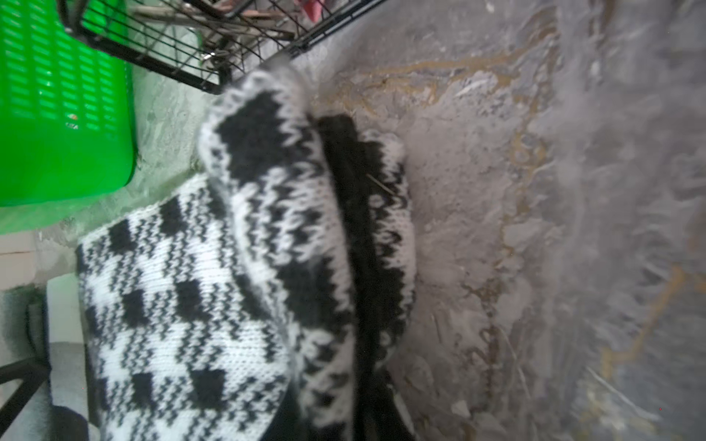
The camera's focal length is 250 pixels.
(1) my fingertips and the green basket at pixel (67, 150), less than 30 cm apart? Reply YES or NO.
Solution: YES
(2) Tell me the sideways distance I'd have to cover to line up with the cloth at pixel (207, 371). Roughly is fine.
Solution: 7 cm left
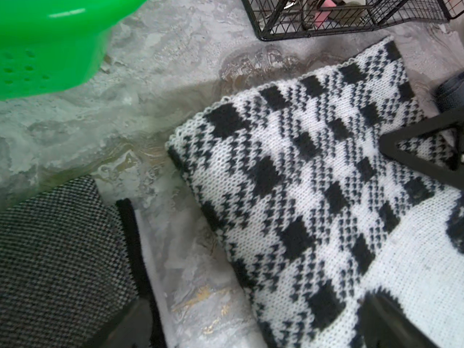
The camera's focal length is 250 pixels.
(3) my fingertips and the cloth at pixel (334, 227), less than 4 cm apart? Reply YES or NO.
Solution: NO
(4) Tell me the sideways distance I'd have to cover to line up with the bright green basket at pixel (18, 8). Roughly is fine.
Solution: 7 cm left
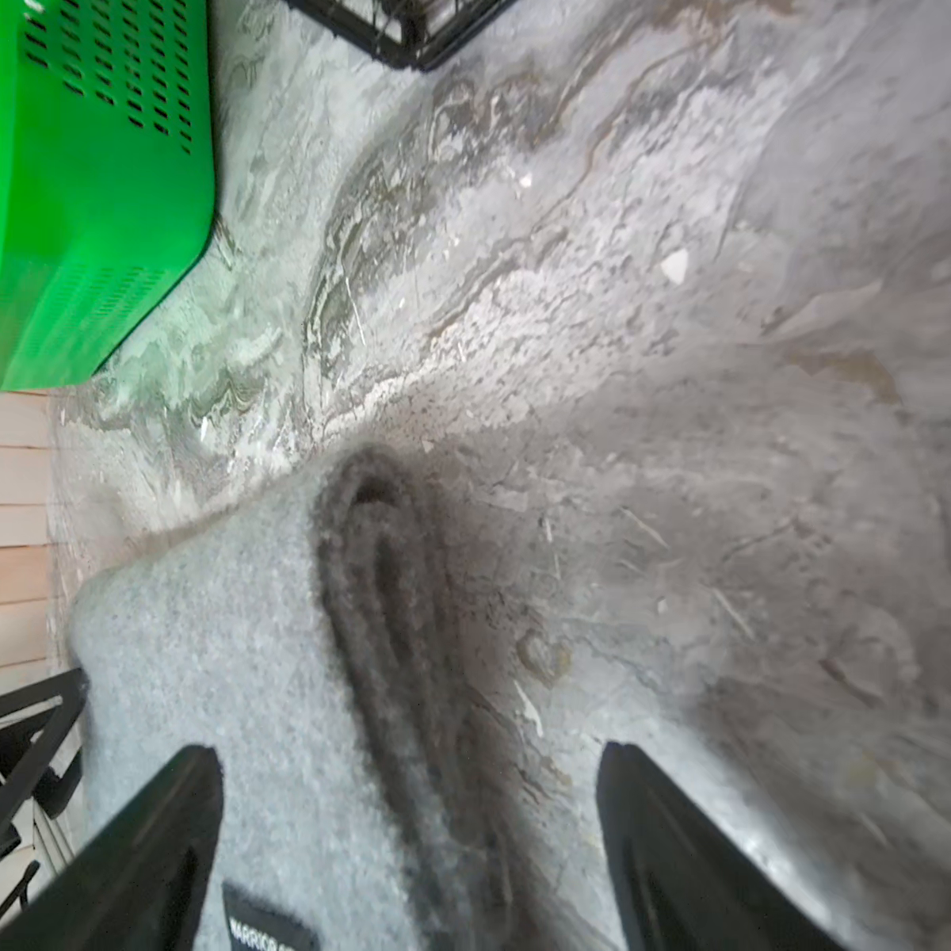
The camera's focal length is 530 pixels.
(5) my fingertips and the plain grey cloth at pixel (266, 645), less than 10 cm apart? Reply YES or NO.
Solution: YES
(6) Tell me the sideways distance I'd have to cover to line up with the bright green basket at pixel (82, 229). Roughly is fine.
Solution: 15 cm left
